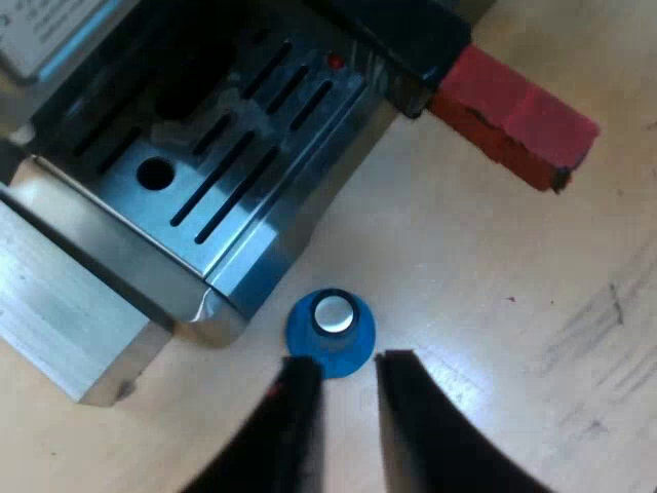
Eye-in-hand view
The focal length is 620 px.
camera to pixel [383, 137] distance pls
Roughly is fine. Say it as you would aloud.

Thirty-nine centimetres.

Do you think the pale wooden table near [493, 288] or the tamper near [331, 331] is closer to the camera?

The tamper.

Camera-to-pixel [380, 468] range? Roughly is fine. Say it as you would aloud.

Thirty-four centimetres.

